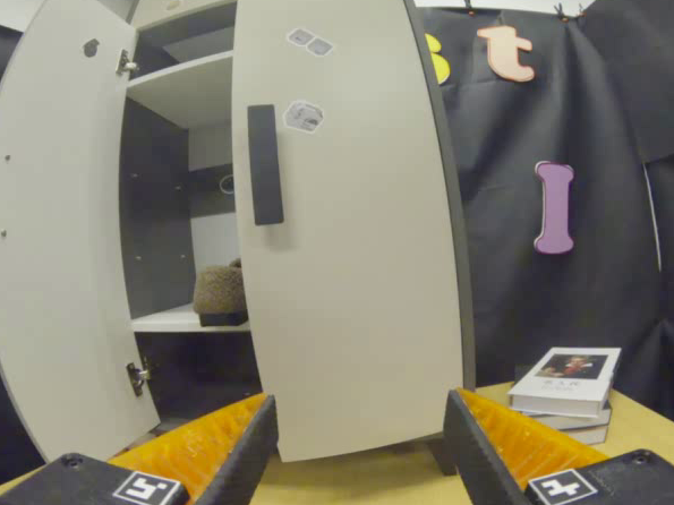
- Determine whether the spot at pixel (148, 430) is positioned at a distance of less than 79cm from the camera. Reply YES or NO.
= YES
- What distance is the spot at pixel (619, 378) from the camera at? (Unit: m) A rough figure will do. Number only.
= 0.80
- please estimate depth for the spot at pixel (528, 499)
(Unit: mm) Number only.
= 62
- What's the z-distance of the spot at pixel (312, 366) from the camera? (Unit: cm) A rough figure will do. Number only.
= 40
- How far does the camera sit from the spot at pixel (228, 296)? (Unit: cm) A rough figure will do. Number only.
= 43
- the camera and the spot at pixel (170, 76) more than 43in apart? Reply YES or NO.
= NO
